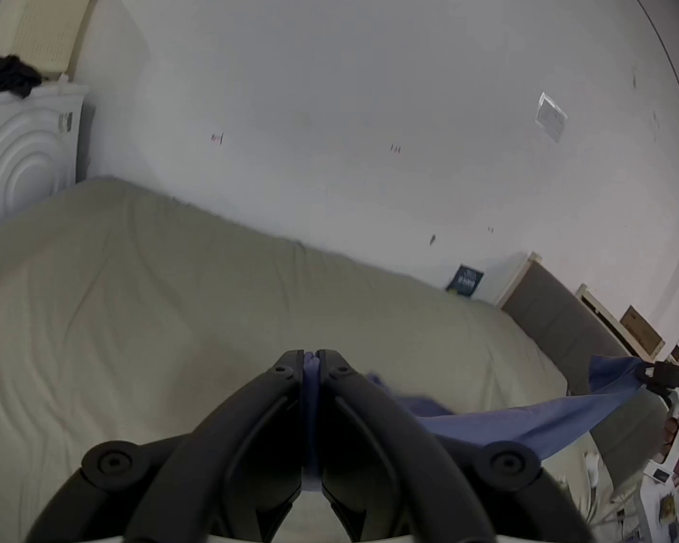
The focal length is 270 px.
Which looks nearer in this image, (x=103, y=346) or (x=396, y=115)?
(x=103, y=346)

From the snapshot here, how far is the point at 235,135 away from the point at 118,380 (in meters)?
0.877

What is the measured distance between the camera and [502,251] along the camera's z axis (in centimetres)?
125.0

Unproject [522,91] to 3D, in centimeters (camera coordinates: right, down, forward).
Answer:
(83.3, -73.8, 83.5)

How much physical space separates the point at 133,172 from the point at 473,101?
1450 millimetres

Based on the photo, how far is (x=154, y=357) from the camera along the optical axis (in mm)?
386

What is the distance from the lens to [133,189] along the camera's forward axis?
776 millimetres

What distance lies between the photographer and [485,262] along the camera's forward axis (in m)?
1.273

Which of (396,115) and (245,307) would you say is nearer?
(245,307)

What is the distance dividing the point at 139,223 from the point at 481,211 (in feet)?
4.376

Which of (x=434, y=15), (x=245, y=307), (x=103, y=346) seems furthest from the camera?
(x=434, y=15)

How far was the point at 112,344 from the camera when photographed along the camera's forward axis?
35.3 cm

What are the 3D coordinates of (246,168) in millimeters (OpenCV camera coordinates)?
(-348, -385, 931)

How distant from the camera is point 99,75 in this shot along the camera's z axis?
61.4 cm

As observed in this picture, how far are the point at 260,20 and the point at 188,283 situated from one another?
3.008 ft

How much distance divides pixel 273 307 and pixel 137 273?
338mm

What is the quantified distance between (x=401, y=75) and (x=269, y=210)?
734 mm

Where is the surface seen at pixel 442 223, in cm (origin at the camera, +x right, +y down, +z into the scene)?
(45.5, -20.1, 113.3)

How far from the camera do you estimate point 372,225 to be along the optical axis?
1.107m

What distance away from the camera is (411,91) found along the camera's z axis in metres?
0.834

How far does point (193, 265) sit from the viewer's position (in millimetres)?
630

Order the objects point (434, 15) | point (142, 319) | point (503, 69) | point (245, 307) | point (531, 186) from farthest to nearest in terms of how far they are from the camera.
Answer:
1. point (531, 186)
2. point (503, 69)
3. point (434, 15)
4. point (245, 307)
5. point (142, 319)
